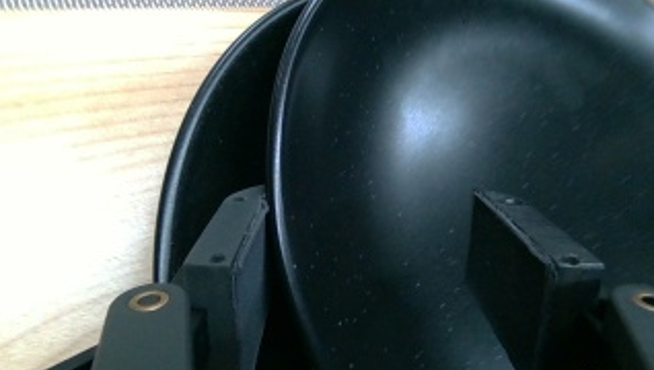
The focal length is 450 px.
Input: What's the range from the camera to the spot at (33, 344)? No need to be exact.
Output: 4 inches.
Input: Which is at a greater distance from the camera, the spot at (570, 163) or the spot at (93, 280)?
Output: The spot at (570, 163).
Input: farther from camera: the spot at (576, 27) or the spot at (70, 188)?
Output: The spot at (576, 27).
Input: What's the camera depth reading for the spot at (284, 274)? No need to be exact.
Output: 3 inches.
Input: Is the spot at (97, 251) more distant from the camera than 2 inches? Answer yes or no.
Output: Yes.
